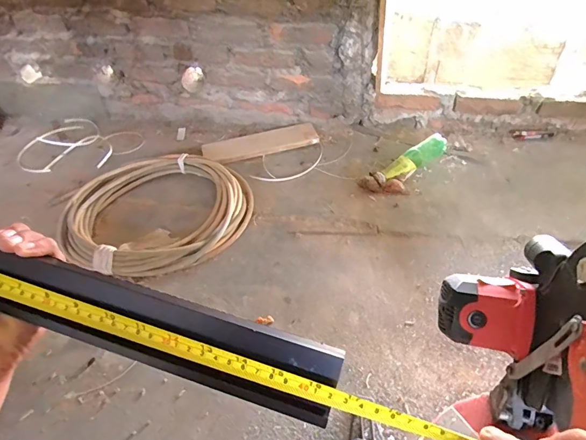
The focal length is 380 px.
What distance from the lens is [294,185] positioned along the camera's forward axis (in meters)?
1.045

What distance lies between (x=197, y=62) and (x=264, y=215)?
0.565 meters

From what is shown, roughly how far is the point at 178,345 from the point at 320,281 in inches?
22.47

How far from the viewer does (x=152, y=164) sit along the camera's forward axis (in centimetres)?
107.9

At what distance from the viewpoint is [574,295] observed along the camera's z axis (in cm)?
40.8

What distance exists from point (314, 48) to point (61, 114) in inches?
36.98

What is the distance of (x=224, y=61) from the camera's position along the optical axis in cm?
114.3

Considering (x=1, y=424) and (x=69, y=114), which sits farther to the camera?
(x=69, y=114)

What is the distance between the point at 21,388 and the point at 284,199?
0.660m

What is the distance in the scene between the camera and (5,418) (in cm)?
63.0

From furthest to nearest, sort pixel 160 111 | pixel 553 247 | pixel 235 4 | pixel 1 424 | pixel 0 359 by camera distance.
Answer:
pixel 160 111
pixel 235 4
pixel 1 424
pixel 553 247
pixel 0 359

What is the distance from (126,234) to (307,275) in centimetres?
49.8

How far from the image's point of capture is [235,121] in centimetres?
126.6

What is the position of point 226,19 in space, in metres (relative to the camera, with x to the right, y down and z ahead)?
(-0.184, -0.553, 1.056)

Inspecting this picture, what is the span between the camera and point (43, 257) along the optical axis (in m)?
0.293

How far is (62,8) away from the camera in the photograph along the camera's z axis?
44.76 inches

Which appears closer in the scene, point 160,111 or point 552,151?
point 552,151

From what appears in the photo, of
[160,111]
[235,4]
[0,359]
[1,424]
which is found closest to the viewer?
[0,359]

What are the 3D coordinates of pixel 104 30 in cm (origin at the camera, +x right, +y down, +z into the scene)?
(-55.1, -55.3, 111.9)

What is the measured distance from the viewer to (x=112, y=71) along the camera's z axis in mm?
1228

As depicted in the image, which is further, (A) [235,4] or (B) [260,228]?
(A) [235,4]

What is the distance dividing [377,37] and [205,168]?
0.605 metres

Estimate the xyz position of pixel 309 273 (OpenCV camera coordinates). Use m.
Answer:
(0.036, 0.117, 0.837)
